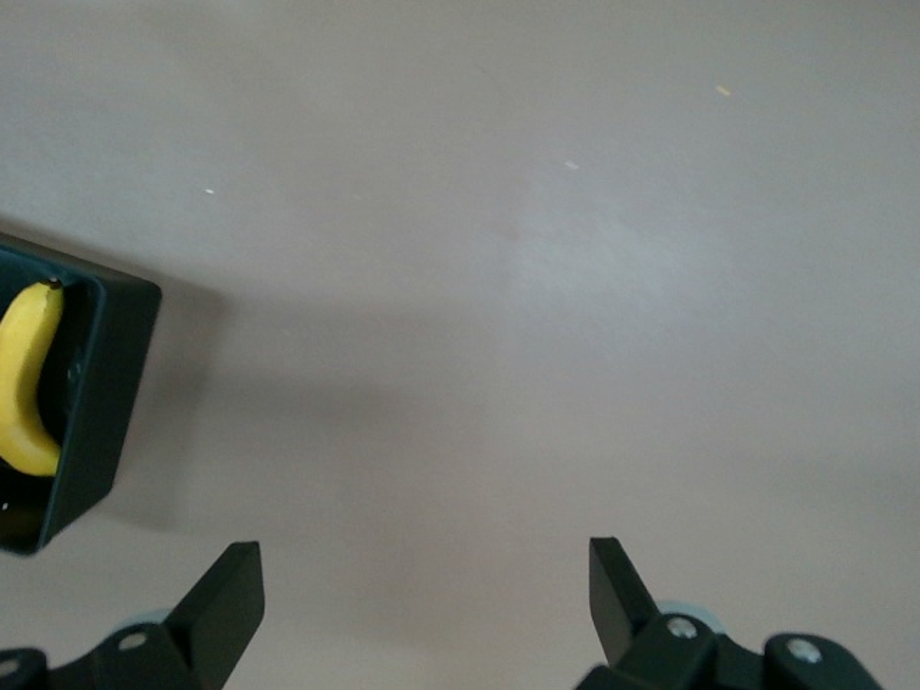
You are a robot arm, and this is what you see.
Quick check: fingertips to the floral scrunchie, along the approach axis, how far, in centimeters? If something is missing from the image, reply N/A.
N/A
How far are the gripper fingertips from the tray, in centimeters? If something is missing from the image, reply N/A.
41.0 centimeters, roughly.
